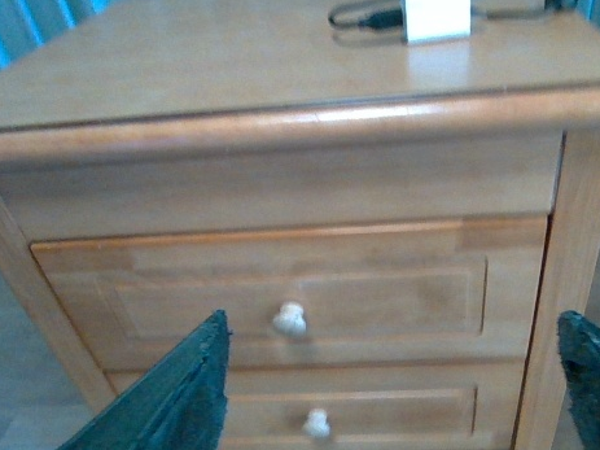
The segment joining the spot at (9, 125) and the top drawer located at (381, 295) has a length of twenty-eight centimetres.
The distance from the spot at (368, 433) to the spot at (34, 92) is forty-two centimetres.
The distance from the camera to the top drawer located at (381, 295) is thirty-nine centimetres.
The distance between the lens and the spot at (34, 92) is thirty-nine centimetres.
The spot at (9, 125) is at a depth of thirty-four centimetres.
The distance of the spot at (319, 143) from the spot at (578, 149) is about sixteen centimetres.
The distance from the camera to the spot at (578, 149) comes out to thirty centimetres.
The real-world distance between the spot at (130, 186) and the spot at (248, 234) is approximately eight centimetres.
